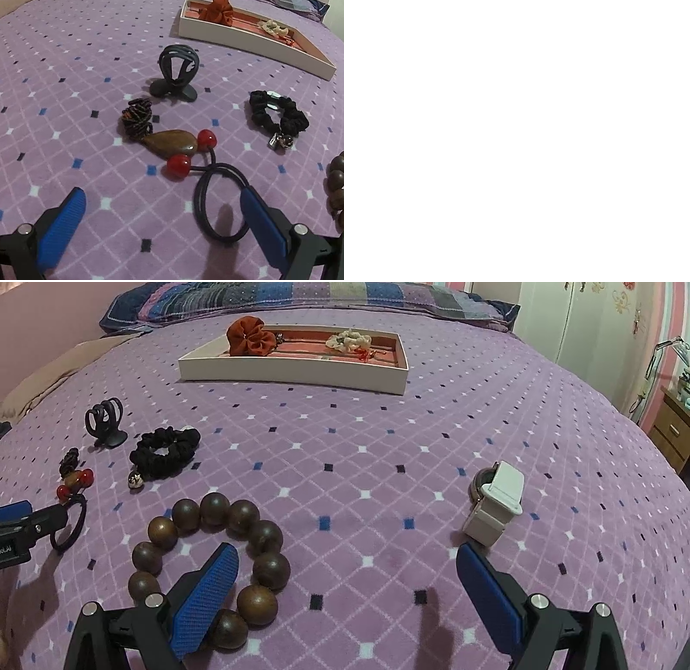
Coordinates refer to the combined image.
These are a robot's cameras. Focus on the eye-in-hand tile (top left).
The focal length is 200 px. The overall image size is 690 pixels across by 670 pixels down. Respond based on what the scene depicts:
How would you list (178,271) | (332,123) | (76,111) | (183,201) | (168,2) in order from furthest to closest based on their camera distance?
(168,2), (332,123), (76,111), (183,201), (178,271)

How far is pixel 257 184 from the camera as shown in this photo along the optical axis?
0.139 m

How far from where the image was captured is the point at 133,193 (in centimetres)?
12.4

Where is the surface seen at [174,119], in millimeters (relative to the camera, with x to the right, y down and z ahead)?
(2, -17, 172)

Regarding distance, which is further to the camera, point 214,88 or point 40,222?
point 214,88

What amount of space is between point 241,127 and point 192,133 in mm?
49

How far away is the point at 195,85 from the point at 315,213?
0.175 metres

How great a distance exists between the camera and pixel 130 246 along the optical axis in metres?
0.104

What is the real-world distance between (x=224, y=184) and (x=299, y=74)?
0.275m

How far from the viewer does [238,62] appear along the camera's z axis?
26.3 cm

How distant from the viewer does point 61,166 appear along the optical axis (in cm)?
12.6

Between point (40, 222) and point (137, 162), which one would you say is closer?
point (40, 222)

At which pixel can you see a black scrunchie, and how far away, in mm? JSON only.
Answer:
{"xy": [278, 111], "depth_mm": 197}

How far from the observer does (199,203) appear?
12.4 centimetres

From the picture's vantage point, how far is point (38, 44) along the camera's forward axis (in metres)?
0.254

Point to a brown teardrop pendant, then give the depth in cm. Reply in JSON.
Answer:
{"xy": [172, 142], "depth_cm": 14.3}

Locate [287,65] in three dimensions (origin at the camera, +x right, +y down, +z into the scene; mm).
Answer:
(212, -132, 301)

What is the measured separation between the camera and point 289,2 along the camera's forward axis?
0.933 m

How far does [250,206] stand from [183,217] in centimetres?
4.2
